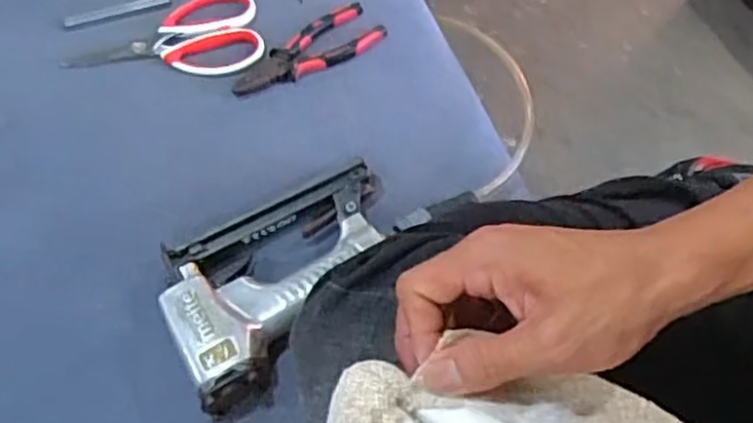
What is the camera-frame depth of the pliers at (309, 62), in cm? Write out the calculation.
Edge pixels: (236, 96), (381, 24)
Real size parallel to the image plane ≈ 15.4 cm
Size in the image = √((381 − 236)² + (96 − 24)²) = 162 px
Focal length ≈ 730 px
Depth = focal length × real size / size in the image = 730 × 15.4 / 162 = 69.4 cm
